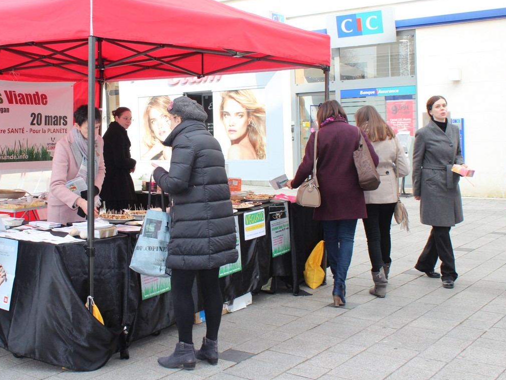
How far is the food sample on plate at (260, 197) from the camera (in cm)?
591.0
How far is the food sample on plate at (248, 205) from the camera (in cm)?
530.5
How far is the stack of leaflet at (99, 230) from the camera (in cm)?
396.3
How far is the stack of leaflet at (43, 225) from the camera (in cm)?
464.5
